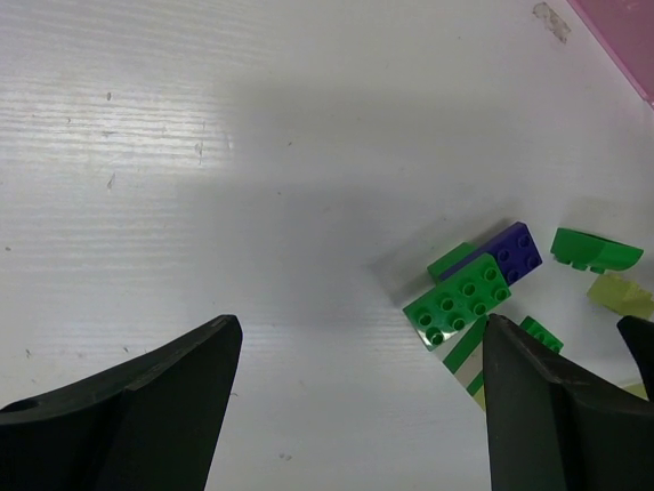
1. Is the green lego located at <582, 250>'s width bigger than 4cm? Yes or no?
No.
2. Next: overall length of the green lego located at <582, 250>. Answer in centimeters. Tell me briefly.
Roughly 5.2cm at its longest.
